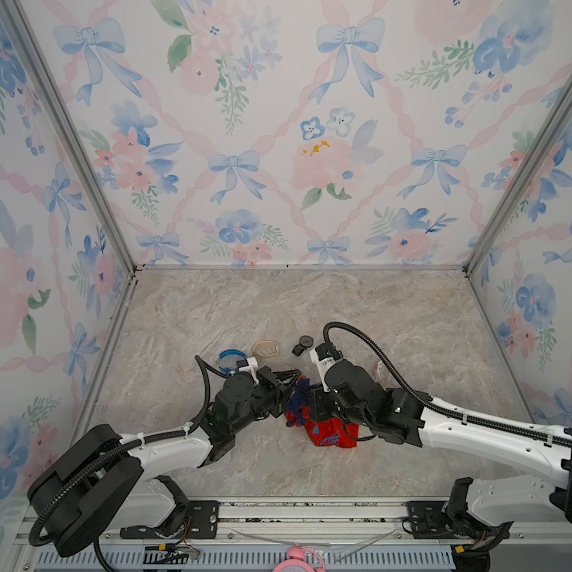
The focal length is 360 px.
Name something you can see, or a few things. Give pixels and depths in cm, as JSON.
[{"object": "blue strap watch", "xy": [228, 361], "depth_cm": 100.7}, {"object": "pink round object", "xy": [299, 558], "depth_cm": 70.9}, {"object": "aluminium base rail", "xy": [271, 520], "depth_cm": 77.1}]
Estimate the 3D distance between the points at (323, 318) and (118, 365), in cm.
61.5
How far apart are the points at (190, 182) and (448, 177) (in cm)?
74.1
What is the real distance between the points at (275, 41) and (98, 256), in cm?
75.8
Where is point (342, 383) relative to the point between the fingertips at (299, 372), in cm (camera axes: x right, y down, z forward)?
5.7, -2.8, -23.8
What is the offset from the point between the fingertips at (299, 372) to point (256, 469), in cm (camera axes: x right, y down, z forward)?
-10.0, 22.7, 1.1
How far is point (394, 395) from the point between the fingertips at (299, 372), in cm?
27.0
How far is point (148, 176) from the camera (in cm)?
101.0
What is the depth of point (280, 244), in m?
1.211
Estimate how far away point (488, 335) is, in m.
1.068
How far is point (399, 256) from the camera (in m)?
1.248
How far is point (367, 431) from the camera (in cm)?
88.3
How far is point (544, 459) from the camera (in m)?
0.440
